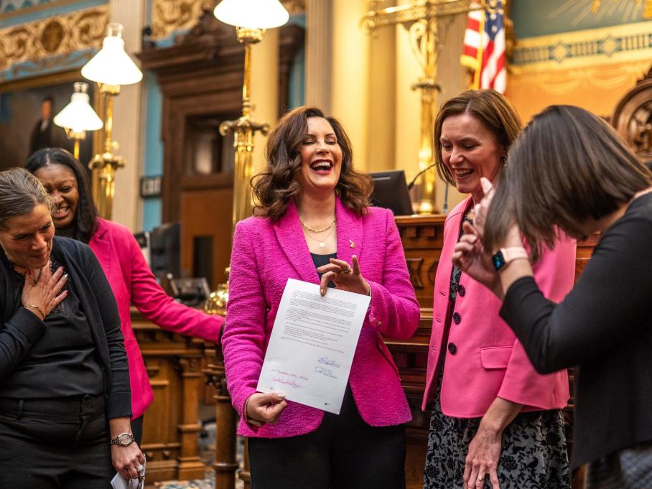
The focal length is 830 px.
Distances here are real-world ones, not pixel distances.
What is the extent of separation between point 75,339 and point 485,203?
1128mm

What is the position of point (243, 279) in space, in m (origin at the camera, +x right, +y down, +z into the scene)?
(-0.20, 0.08, 1.98)

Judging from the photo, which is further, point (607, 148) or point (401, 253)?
point (401, 253)

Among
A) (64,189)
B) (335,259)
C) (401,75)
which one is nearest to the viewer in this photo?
(335,259)

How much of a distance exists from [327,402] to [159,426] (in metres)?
3.32

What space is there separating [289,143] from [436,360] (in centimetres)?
65

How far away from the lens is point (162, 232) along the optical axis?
6.37m

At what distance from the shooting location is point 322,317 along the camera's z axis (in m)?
1.82

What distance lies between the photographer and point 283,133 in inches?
82.0

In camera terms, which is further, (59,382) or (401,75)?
(401,75)

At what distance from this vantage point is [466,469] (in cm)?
173

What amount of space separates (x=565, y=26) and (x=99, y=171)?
5.27m

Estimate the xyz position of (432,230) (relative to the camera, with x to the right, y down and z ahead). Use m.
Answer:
(0.40, -0.05, 3.11)

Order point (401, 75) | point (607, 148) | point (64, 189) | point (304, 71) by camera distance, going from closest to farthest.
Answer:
point (607, 148) < point (64, 189) < point (401, 75) < point (304, 71)

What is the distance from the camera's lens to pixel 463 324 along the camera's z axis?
1.83m

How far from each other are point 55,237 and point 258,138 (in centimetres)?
638

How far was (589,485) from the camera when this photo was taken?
141 centimetres

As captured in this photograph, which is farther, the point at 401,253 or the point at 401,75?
the point at 401,75

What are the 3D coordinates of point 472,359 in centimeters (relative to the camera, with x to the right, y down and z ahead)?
(32, 25, 179)

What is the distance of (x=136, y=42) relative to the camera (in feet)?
32.5

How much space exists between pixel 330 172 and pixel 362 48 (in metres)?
5.53

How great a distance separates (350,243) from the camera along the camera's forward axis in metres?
2.01

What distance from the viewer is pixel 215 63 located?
927cm
